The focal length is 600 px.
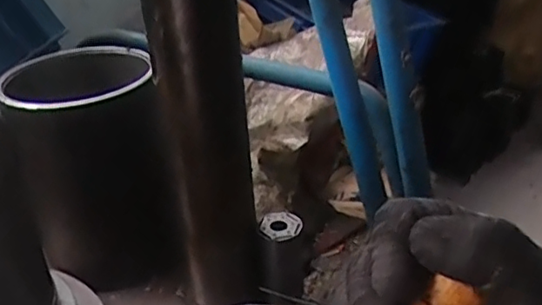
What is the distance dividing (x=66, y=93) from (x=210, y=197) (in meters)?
0.194

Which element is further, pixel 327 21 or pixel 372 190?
pixel 372 190

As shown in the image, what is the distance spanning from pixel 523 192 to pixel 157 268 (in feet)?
3.914

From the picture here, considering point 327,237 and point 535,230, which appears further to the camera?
point 535,230

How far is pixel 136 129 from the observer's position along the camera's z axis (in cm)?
52.0

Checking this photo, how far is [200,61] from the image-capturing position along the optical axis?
40.6cm

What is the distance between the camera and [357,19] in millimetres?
740

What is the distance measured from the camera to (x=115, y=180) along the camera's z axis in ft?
1.771

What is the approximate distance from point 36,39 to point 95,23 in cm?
37.3

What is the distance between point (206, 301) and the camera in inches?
20.13

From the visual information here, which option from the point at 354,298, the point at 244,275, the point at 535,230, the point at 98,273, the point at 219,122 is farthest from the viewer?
the point at 535,230

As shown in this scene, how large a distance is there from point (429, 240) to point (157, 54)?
241 mm

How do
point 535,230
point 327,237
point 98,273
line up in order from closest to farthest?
point 98,273, point 327,237, point 535,230

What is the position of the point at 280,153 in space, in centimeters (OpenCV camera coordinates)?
(1.1, 0.1, 70.9)

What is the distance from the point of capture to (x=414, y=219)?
0.841ft

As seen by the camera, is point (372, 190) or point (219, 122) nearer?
point (219, 122)

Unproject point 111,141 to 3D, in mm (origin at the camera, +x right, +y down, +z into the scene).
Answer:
(-139, -10, 525)

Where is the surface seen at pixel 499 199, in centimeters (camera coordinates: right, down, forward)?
(57.8, 11.9, 152.0)

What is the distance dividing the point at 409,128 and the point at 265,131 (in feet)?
0.784

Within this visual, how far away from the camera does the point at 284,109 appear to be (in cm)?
71.8

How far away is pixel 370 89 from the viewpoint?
0.608 m

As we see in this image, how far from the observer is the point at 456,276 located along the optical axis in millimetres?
233

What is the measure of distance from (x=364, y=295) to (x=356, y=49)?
51.4 cm
